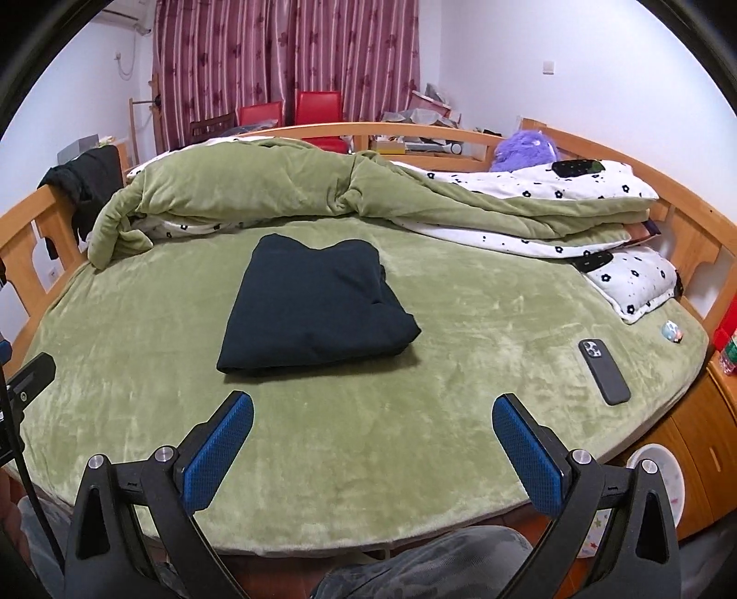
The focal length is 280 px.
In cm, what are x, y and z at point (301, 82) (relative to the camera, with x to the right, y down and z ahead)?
(-59.6, -188.9, 168.9)

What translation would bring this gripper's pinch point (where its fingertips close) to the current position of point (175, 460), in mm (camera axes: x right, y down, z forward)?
(-60, 6, -69)

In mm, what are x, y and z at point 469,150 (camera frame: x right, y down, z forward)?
(733, -1271, 1862)

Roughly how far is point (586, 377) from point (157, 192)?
112.5 cm

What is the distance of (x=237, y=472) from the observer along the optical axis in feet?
0.88

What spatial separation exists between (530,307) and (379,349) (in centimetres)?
34.5

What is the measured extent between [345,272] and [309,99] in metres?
2.08

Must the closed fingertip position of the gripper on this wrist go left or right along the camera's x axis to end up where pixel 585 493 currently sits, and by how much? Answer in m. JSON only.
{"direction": "right", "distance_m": 0.055}

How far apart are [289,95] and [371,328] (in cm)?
234.2

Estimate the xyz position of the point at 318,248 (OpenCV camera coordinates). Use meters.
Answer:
(-0.136, -0.158, 0.659)

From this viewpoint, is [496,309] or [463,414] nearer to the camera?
[463,414]

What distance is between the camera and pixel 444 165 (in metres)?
1.27

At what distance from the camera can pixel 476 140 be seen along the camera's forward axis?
1.10 m

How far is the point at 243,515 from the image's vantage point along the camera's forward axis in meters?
0.23

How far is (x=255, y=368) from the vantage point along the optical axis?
0.39m

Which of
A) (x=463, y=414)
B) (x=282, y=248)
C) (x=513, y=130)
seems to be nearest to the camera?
(x=463, y=414)

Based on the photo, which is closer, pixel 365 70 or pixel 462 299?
pixel 462 299

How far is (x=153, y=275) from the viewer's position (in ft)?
1.89

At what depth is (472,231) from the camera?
702mm

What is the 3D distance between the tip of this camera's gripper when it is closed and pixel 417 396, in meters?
0.25

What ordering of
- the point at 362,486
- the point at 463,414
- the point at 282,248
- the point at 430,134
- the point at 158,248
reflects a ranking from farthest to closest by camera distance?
the point at 430,134, the point at 158,248, the point at 282,248, the point at 463,414, the point at 362,486

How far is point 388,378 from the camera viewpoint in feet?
1.26

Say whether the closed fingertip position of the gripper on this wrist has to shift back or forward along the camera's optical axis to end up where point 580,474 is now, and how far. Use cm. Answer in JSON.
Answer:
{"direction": "back", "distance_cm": 7.4}

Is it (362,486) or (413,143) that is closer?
(362,486)

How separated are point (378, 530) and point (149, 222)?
1.03 meters

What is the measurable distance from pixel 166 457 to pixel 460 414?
34.3 centimetres

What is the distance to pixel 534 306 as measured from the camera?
0.52m
